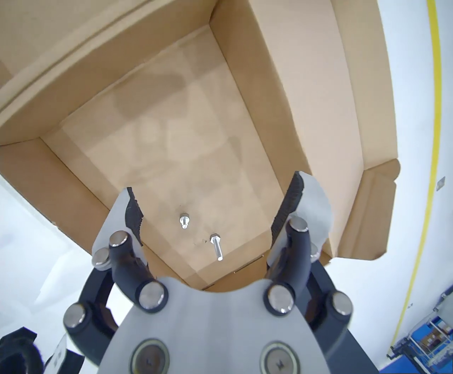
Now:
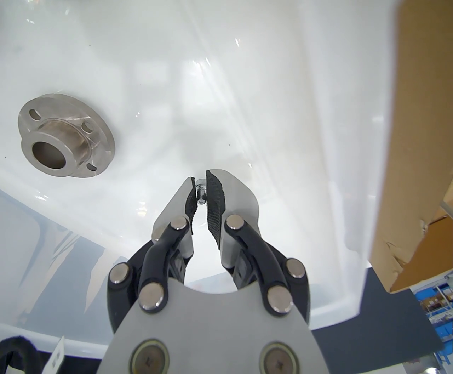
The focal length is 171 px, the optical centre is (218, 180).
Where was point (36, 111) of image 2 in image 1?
out of view
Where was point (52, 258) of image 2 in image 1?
out of view
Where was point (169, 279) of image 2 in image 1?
on the gripper
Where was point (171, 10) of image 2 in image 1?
out of view
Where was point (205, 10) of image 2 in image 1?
out of view
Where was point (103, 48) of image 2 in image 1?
out of view
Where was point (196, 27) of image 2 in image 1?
out of view
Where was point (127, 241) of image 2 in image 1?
out of view
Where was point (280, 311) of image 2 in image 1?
on the gripper
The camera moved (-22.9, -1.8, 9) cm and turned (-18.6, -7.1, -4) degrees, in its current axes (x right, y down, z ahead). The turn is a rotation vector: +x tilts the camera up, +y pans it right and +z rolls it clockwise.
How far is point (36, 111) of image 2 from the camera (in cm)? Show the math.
Match in image 1: out of view, so can't triangulate
Estimated depth ≈ 9.0 cm
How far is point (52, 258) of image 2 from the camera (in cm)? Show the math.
Match in image 1: out of view, so can't triangulate
Estimated depth ≈ 21.7 cm
